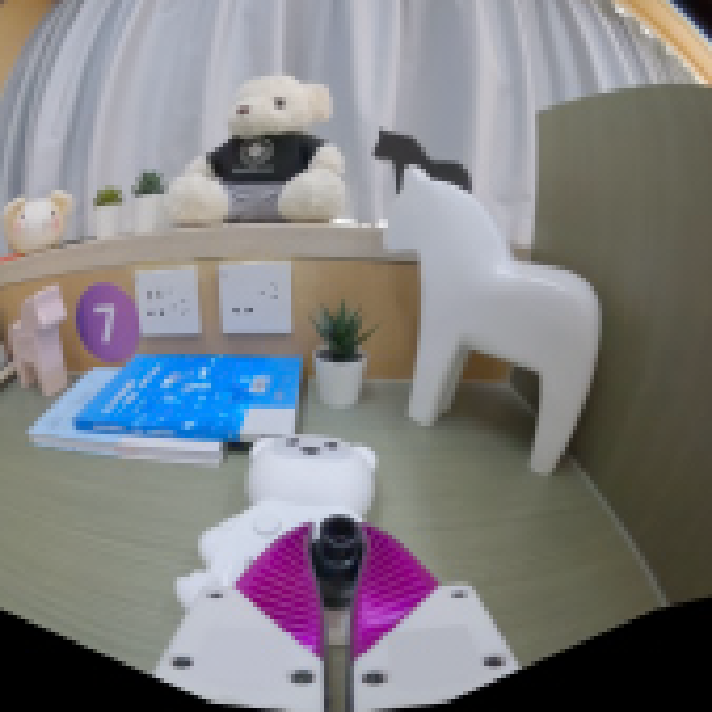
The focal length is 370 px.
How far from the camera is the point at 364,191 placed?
2.581ft

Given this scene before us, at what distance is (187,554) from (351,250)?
347 millimetres

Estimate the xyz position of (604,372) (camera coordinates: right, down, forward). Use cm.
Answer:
(23.8, 1.1, 29.1)

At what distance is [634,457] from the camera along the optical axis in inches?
9.32

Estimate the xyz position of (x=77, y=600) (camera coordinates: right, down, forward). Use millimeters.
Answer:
(-178, 156, 142)

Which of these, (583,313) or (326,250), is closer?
(583,313)

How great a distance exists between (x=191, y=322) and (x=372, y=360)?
233 millimetres

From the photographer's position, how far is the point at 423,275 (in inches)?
13.40

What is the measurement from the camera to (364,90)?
2.253ft

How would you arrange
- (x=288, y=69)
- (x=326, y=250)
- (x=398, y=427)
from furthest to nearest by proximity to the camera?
(x=288, y=69) > (x=326, y=250) > (x=398, y=427)

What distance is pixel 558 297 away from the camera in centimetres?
26.6

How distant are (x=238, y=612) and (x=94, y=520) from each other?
0.229 meters

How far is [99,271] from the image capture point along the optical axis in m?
0.395

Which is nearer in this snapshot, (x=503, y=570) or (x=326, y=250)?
(x=503, y=570)

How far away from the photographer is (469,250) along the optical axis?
308mm

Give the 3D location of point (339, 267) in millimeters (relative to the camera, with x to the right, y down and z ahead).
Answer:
(-18, -103, 419)

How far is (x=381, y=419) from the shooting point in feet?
1.287

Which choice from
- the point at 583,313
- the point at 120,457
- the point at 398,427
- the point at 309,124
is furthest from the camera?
the point at 309,124

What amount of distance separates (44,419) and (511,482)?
50.0 cm

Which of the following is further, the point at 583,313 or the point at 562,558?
the point at 583,313

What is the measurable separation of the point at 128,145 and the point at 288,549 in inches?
39.88

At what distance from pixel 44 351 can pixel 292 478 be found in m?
0.408

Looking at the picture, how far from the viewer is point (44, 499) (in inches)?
8.42
